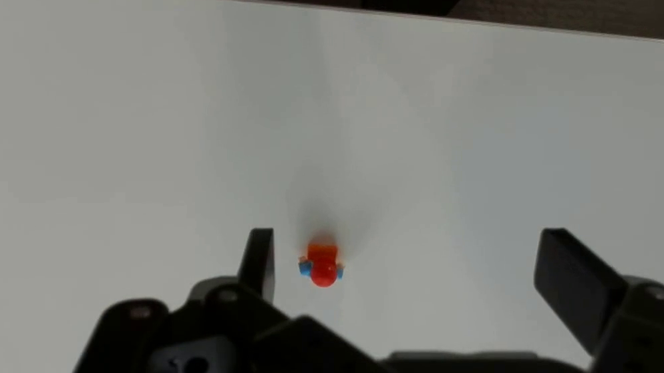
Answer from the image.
> Where in the image do you see the toy man, and how far from the camera (in millimeters)?
(x=322, y=265), 232 millimetres
